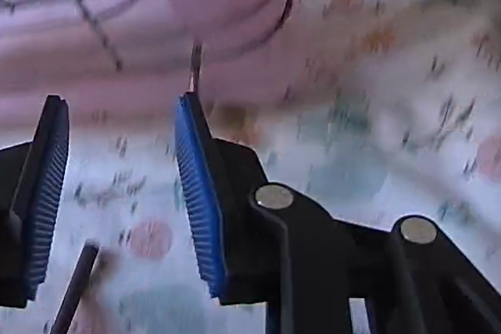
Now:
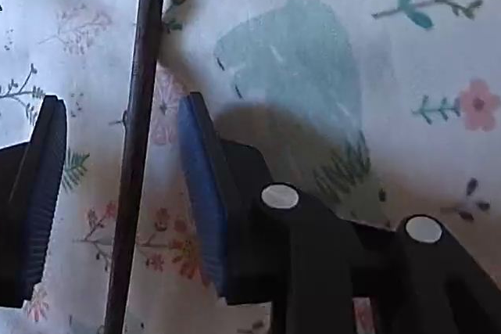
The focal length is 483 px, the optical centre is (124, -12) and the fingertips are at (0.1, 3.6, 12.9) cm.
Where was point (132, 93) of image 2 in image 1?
[59, 314]
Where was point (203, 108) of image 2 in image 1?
[109, 327]
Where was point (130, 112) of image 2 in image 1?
[55, 323]
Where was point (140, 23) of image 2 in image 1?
[75, 274]
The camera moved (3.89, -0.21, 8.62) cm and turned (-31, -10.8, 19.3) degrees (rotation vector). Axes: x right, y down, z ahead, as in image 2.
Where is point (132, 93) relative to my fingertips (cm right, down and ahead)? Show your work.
Match in image 1: (59, 314)
Lens distortion: too large to triangulate
Depth ≈ 14.1 cm
Right of the camera = (x − centre x) × depth / focal length = (132 − 124) × 14.1 / 483 = 0.2 cm
Down from the camera = (y − centre y) × depth / focal length = (93 − (-12)) × 14.1 / 483 = 3.1 cm
From the fingertips = (right, down, depth) − fingertips = (0.2, 3.1, 14.1) − (0.1, 3.6, 12.9) = (0.1, -0.5, 1.2) cm
Between the fingers? maybe
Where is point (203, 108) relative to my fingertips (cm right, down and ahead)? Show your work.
Match in image 1: (109, 327)
Lens distortion: too large to triangulate
Depth ≈ 11.2 cm
Right of the camera = (x − centre x) × depth / focal length = (203 − 124) × 11.2 / 483 = 1.8 cm
Down from the camera = (y − centre y) × depth / focal length = (108 − (-12)) × 11.2 / 483 = 2.8 cm
From the fingertips = (right, down, depth) − fingertips = (1.8, 2.8, 11.2) − (0.1, 3.6, 12.9) = (1.7, -0.8, -1.7) cm
Between the fingers? maybe
